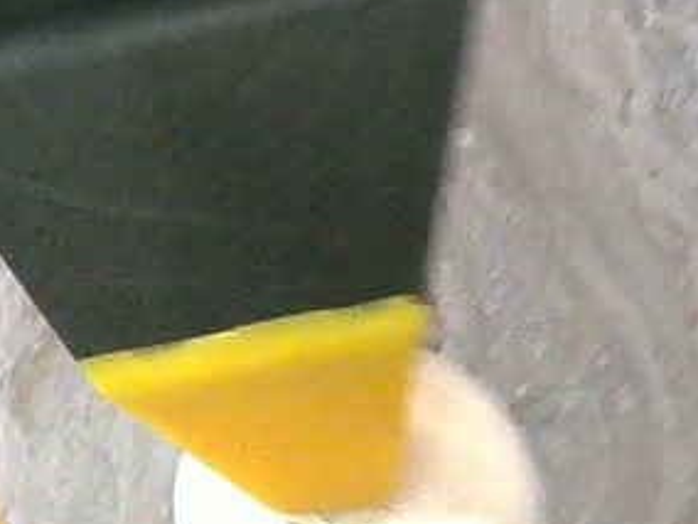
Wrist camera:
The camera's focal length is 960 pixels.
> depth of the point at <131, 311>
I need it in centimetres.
roughly 9.5 centimetres
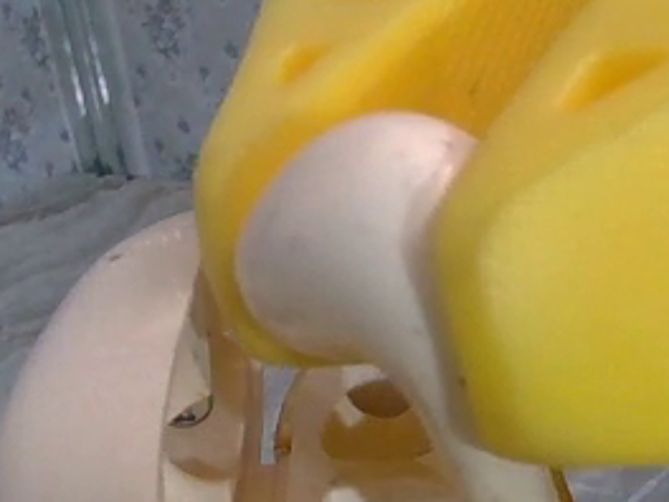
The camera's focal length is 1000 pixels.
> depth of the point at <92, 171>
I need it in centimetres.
roughly 86.8 centimetres
